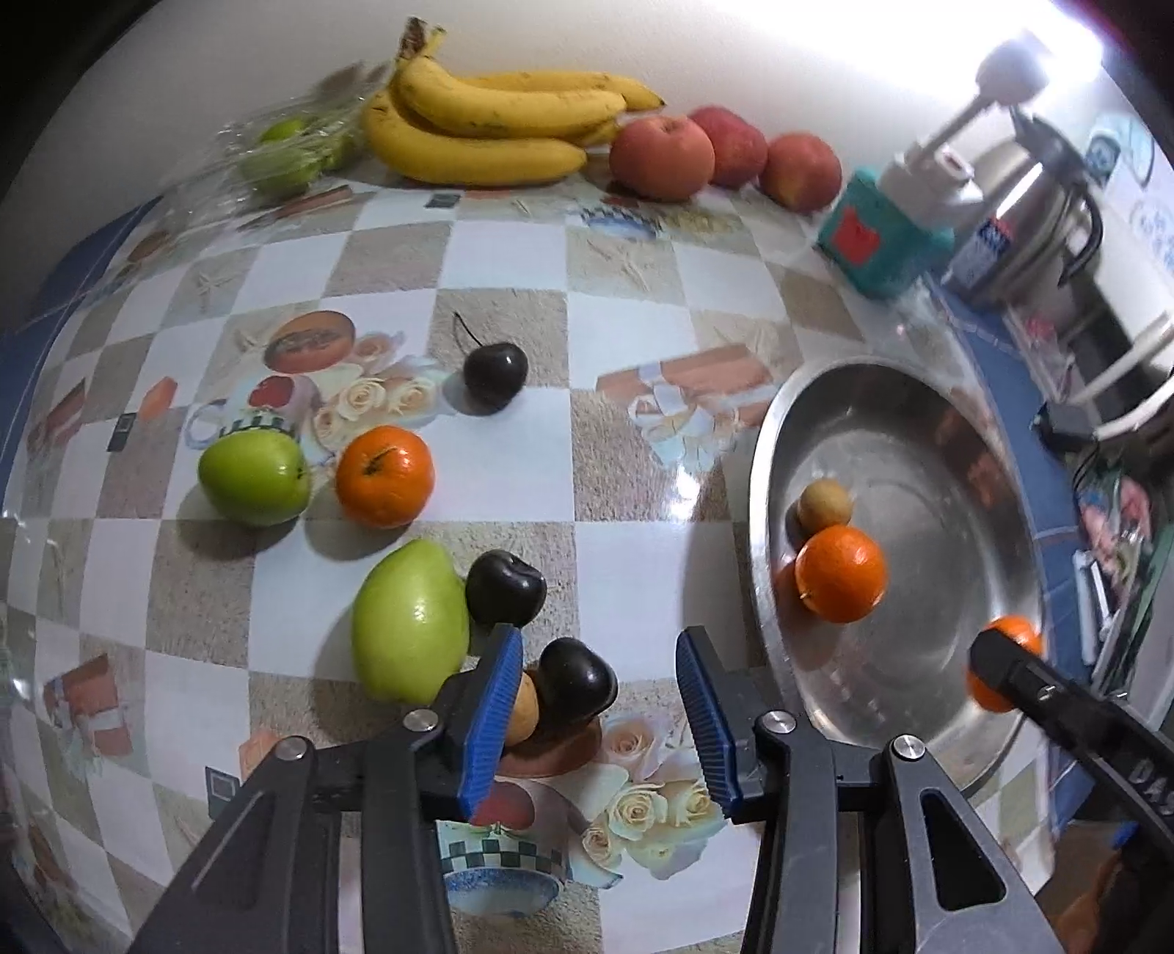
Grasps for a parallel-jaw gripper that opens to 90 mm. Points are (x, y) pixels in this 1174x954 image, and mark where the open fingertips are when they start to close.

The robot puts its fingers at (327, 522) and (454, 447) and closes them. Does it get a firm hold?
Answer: Yes

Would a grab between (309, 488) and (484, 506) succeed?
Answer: Yes

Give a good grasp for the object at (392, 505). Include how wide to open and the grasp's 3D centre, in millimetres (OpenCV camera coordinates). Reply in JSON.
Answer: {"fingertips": [[328, 535], [458, 446]], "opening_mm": 61, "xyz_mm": [-76, -10, 157]}

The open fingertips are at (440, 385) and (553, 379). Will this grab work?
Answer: Yes

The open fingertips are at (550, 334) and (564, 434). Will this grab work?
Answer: No

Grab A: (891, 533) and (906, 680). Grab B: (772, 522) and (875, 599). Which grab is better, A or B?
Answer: B

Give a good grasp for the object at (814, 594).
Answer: [[817, 660], [823, 513]]

